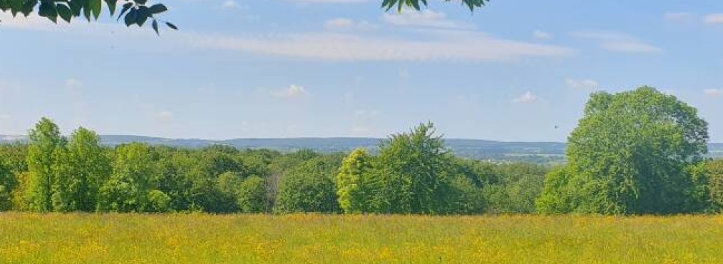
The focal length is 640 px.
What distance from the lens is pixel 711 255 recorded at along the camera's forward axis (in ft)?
43.9

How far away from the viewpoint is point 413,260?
12411 mm

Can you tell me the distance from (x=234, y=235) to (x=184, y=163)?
59.9 meters

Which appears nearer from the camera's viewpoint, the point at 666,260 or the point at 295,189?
the point at 666,260

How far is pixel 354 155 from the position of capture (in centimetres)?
6212

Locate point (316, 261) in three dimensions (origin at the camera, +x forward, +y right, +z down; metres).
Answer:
(11.97, -0.86, 2.43)

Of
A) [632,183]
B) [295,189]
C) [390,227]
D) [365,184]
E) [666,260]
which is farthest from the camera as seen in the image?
[295,189]

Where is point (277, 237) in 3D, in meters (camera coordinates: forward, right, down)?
(15.29, -2.04, 2.54)

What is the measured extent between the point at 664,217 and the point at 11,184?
5502 cm

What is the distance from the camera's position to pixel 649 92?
5292 cm

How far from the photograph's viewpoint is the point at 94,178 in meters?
50.2

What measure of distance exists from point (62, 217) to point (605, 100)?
4473 cm

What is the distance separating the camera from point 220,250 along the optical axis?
13.2m

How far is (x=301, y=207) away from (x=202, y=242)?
2288 inches

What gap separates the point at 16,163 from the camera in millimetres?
58843

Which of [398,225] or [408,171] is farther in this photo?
[408,171]

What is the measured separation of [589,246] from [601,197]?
125 ft

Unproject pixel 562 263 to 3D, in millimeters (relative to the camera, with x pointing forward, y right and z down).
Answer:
(12226, 3740, 2470)

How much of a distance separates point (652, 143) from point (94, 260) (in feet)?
155

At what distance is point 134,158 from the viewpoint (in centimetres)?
5663

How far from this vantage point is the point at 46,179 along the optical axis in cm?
4820

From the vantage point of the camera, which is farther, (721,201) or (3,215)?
(721,201)

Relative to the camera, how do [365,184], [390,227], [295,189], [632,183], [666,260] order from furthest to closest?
[295,189] > [365,184] > [632,183] > [390,227] > [666,260]
